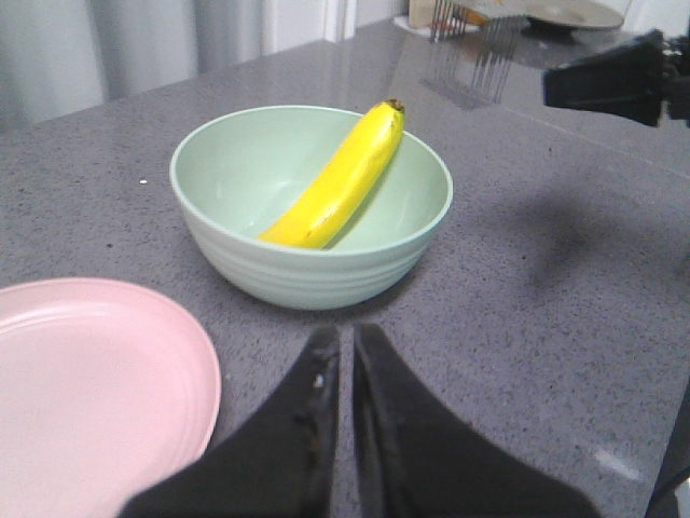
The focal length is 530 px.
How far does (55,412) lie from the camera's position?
0.305m

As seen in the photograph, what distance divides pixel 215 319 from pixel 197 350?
0.154 feet

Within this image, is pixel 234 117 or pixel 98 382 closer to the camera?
pixel 98 382

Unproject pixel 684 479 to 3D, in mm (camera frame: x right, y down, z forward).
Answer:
(205, 147, 325)

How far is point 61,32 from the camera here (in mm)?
566

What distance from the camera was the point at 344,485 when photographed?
29.8 cm

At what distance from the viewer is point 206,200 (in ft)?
1.289

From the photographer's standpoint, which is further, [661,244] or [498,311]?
[661,244]

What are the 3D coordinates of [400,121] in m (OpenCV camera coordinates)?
(0.043, -0.091, 0.418)

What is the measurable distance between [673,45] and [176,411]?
0.354 m

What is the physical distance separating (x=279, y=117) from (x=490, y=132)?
0.341 m

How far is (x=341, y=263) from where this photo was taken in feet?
0.988

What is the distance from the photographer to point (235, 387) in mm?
339

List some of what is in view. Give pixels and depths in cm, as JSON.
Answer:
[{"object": "bowl", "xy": [313, 276], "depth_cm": 30.9}, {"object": "plate", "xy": [92, 394], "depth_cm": 31.6}]

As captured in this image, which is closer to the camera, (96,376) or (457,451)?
(457,451)

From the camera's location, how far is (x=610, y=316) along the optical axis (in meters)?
0.436

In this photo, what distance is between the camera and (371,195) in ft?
1.448

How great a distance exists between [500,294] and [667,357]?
12.9 cm
